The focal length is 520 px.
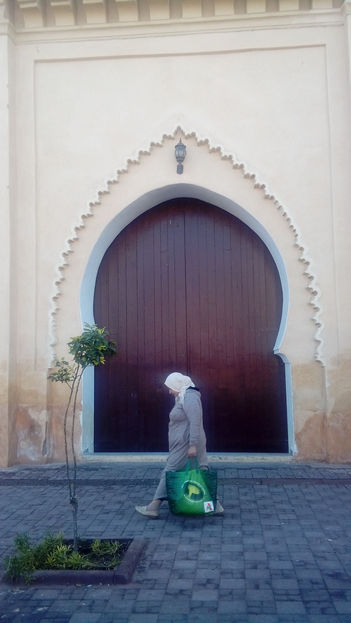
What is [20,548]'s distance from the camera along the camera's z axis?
3803mm

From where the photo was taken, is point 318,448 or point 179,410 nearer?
point 179,410

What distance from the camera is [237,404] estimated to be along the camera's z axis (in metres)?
7.34

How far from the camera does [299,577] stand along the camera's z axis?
363cm

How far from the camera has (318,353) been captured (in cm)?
661

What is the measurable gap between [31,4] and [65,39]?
0.60 meters

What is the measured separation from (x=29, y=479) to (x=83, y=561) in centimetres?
281

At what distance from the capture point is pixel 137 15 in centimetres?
711

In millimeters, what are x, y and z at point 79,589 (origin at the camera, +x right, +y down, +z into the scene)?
(-659, 1901, 3564)

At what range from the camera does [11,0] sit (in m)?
7.23

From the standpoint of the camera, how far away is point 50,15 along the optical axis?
7312 mm

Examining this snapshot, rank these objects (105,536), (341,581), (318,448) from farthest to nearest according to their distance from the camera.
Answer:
(318,448) → (105,536) → (341,581)

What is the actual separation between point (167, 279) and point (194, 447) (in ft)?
10.9

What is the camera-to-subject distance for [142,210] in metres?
7.60

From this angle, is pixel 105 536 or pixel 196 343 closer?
pixel 105 536

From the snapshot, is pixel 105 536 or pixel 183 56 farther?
pixel 183 56

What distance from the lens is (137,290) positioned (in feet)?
25.1

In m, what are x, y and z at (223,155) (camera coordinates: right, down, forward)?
(0.64, -2.07, 6.91)

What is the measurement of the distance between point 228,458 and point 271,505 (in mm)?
1718

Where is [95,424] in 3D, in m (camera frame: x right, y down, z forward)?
(-1.15, 1.62, 7.51)

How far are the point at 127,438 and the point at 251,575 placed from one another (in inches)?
156

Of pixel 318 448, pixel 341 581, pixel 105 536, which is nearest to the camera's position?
pixel 341 581

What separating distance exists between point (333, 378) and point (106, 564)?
3.87 metres
